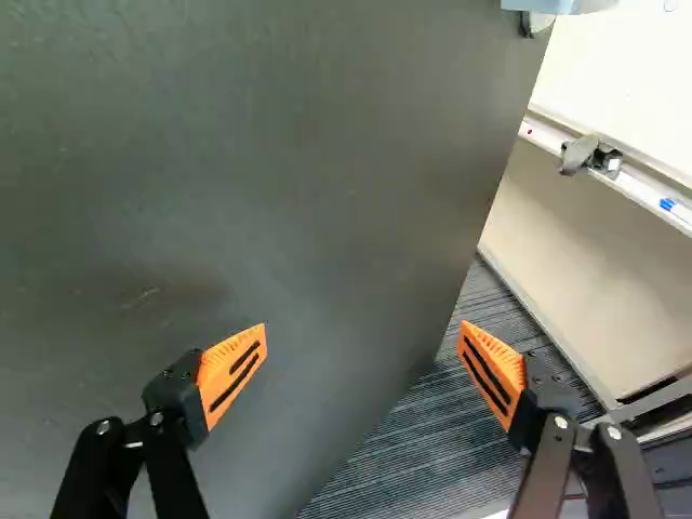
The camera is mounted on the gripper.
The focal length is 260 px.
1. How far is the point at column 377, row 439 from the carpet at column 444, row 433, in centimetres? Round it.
Straight line: 22cm.
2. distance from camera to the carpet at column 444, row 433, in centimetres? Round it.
82cm, roughly.
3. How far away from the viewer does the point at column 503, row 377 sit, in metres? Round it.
Its depth is about 0.13m.
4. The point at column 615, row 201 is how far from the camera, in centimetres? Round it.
Its depth is about 71cm.
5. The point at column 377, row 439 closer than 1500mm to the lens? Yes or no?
Yes
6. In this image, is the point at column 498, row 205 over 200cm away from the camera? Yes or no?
No
